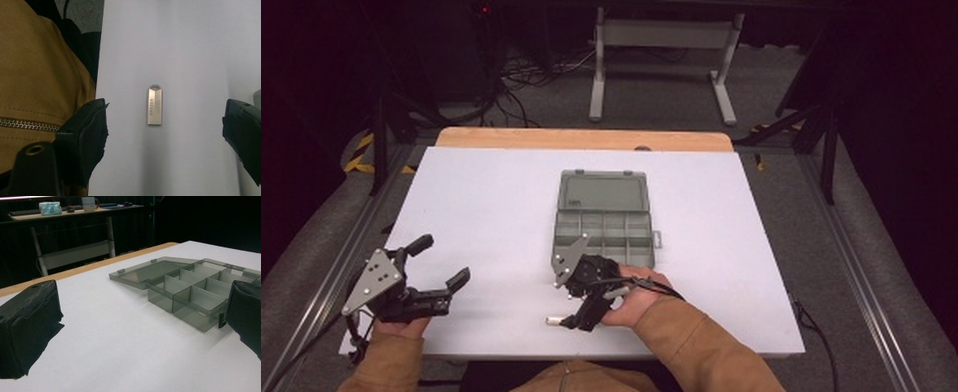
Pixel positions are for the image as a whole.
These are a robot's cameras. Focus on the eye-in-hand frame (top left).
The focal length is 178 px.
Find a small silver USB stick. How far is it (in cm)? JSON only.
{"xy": [154, 105], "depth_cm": 16.7}
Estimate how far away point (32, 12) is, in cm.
20.3
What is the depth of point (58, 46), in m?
0.216
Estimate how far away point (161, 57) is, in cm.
18.0
